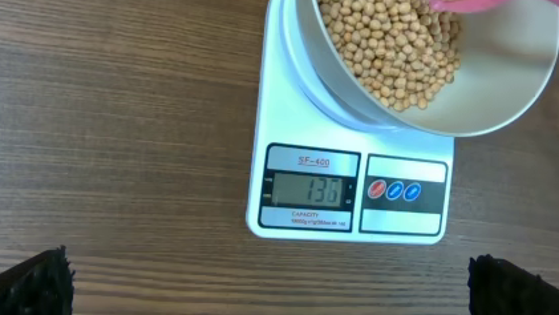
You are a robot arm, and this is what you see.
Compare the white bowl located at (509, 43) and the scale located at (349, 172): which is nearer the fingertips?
the scale
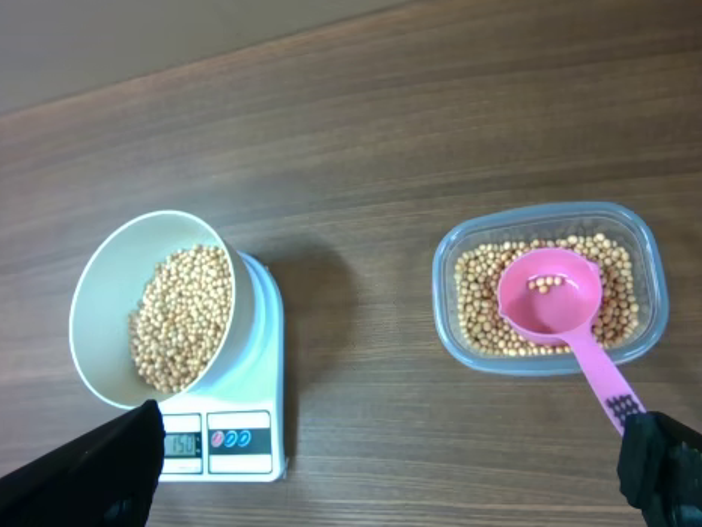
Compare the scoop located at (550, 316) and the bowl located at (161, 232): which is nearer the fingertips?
the scoop
